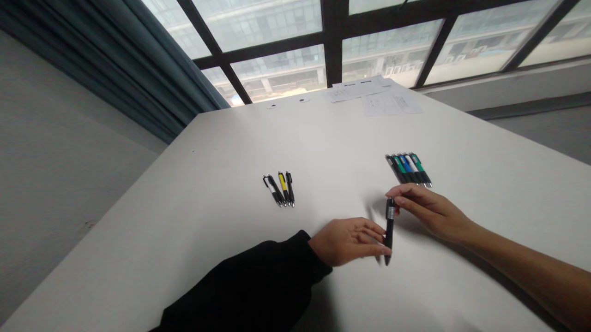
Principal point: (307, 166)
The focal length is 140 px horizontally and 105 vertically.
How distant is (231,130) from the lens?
0.736m

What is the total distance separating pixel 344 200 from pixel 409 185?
0.141m

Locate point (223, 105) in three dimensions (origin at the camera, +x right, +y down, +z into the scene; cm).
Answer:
(-66.8, -64.0, 114.9)

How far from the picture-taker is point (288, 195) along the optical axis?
0.370m

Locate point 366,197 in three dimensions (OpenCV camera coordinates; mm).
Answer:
(139, 98, 336)

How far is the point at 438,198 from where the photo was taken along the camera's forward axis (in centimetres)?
21.9

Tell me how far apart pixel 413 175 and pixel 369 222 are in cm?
20.7

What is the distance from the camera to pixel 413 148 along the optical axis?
0.482m

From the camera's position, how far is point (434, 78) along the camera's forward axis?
150.8cm

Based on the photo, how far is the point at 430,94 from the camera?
1.314m

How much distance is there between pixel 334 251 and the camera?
21.3 centimetres

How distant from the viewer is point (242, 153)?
55.9cm

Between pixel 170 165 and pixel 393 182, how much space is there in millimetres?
744

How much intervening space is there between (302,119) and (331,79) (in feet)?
2.780

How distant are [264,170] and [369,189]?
31.0 cm

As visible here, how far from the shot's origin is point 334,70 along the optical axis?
1.151 meters

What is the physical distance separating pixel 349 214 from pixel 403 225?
103 mm

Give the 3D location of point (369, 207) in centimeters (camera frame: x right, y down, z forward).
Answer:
(13.7, 12.3, 31.7)
